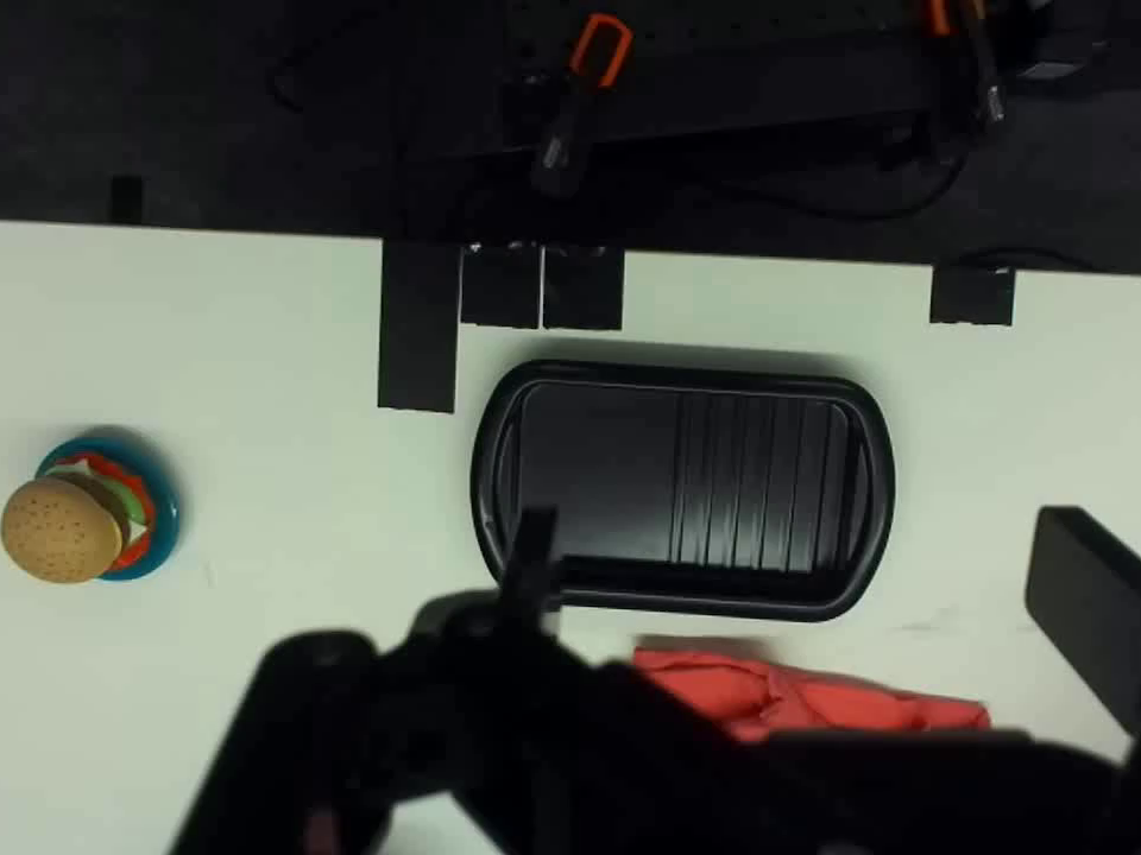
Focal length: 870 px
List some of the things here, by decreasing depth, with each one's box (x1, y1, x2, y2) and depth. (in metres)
- red cloth: [633, 648, 990, 741]; 0.575 m
- blue round dish: [36, 437, 179, 582]; 0.574 m
- black rectangular tray: [471, 361, 894, 621]; 0.558 m
- toy hamburger: [0, 436, 178, 583]; 0.525 m

